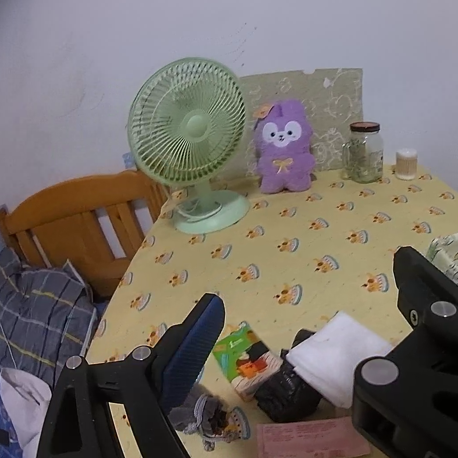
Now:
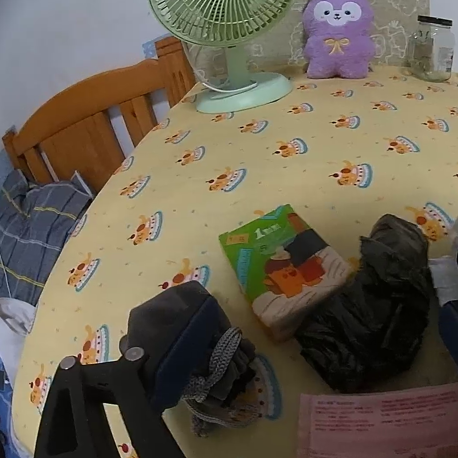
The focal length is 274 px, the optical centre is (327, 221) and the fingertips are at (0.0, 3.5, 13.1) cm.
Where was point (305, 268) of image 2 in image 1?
[257, 363]
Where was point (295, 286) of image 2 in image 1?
[252, 372]
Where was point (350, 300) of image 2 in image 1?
[278, 379]
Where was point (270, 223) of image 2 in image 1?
[237, 337]
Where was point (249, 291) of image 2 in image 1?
[229, 375]
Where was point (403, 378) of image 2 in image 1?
[313, 417]
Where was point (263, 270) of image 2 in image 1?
[235, 365]
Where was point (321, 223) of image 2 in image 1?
[267, 332]
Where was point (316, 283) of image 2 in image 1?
[263, 371]
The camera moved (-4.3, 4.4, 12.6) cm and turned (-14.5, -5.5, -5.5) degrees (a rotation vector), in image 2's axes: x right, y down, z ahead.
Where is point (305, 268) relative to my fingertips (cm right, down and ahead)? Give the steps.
Same point in image 1: (257, 363)
Lens distortion: too large to triangulate
Depth by eye: about 14.1 cm
Right of the camera = (x - centre x) * depth / focal length = (305 - 327) * 14.1 / 274 = -1.1 cm
Down from the camera = (y - centre y) * depth / focal length = (268 - 221) * 14.1 / 274 = 2.4 cm
From the fingertips = (right, down, depth) - fingertips = (-1.1, 2.4, 14.1) - (0.0, 3.5, 13.1) = (-1.1, -1.1, 1.0) cm
Is that point where the fingertips would close? maybe
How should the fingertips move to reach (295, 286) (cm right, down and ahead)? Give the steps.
Same point in image 1: (252, 372)
Lens distortion: too large to triangulate
Depth by eye: about 13.4 cm
Right of the camera = (x - centre x) * depth / focal length = (295 - 327) * 13.4 / 274 = -1.6 cm
Down from the camera = (y - centre y) * depth / focal length = (286 - 221) * 13.4 / 274 = 3.2 cm
From the fingertips = (right, down, depth) - fingertips = (-1.6, 3.2, 13.4) - (0.0, 3.5, 13.1) = (-1.6, -0.3, 0.3) cm
Is that point where the fingertips would close? yes
